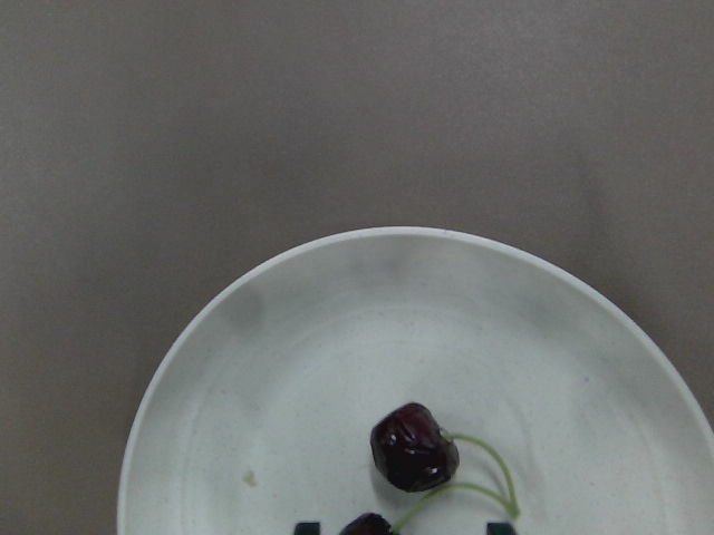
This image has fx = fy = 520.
Find a round cream-white plate. Give the pixel, then the depth in mm.
(280, 336), 199 mm
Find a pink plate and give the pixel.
I don't see a pink plate.
